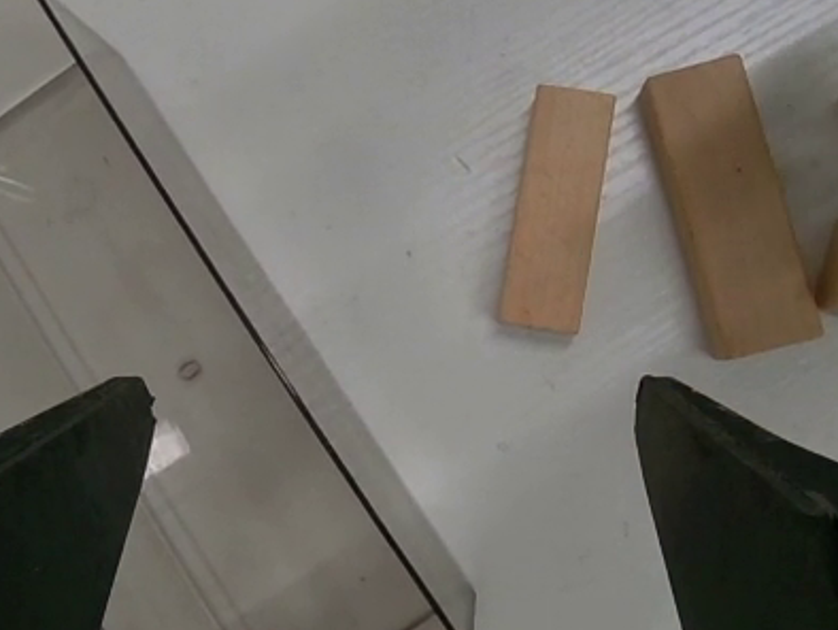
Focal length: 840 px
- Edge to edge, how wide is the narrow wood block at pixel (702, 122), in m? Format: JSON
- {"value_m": 0.032}
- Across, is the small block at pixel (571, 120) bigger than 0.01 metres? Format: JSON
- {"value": true}
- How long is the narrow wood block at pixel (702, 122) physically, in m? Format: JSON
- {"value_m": 0.088}
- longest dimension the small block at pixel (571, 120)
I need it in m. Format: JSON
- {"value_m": 0.074}
